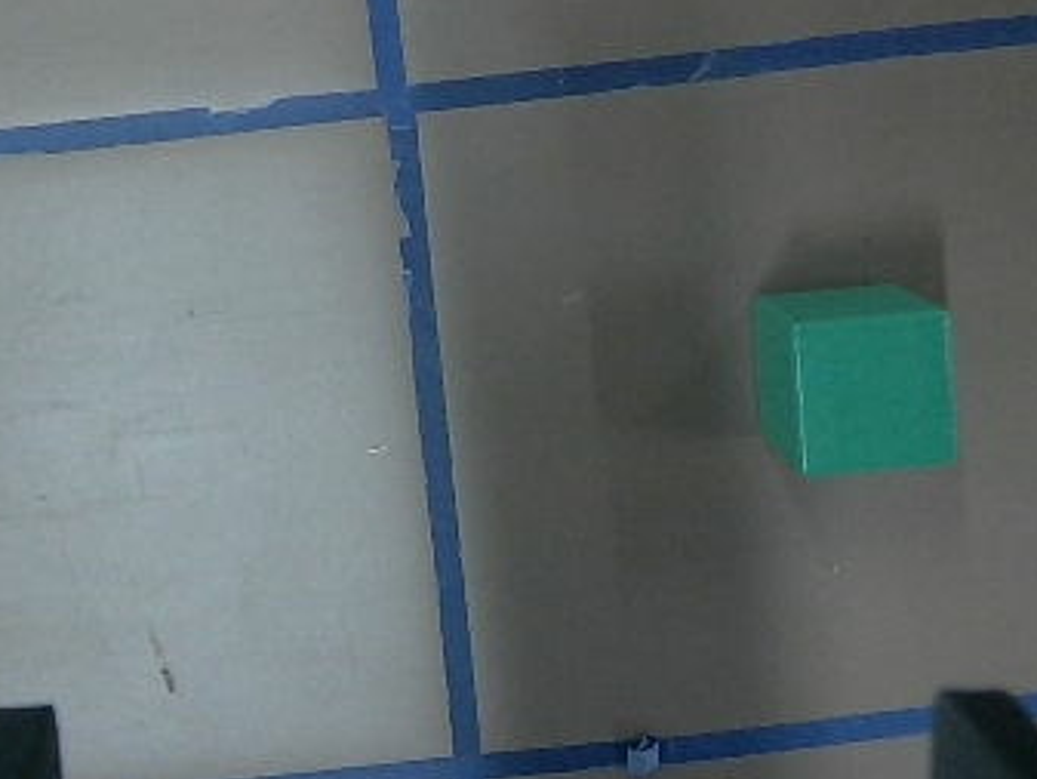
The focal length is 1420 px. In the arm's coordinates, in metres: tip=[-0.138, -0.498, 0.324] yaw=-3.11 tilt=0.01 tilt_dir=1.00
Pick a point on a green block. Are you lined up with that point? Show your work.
Green block: pixel (856, 383)
Where the gripper would land: (419, 273)
Offset right in the picture ≈ 0.134 m
Offset up in the picture ≈ -0.028 m
Picture right, in the arm's axes = (cos(yaw), sin(yaw)) = (cos(-3.11), sin(-3.11)) = (-1.000, -0.032)
Picture up, in the arm's axes = (-sin(yaw), cos(yaw)) = (0.032, -1.000)
Move = offset right × picture right + offset up × picture up = 0.134 × (-1.000, -0.032) + (-0.028) × (0.032, -1.000) = (-0.135, 0.024) m
Goal = tip + move = (-0.138, -0.498) + (-0.135, 0.024) = (-0.273, -0.474) m
Distance to move = √((-0.135)² + 0.024²) = 0.137 m
Lined up (within 0.02 m)? 0.137 ≥ 0.02, so no
